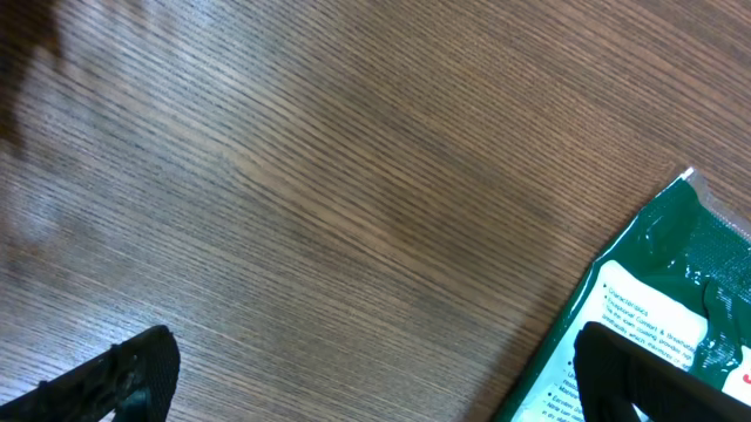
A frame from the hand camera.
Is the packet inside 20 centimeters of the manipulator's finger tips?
yep

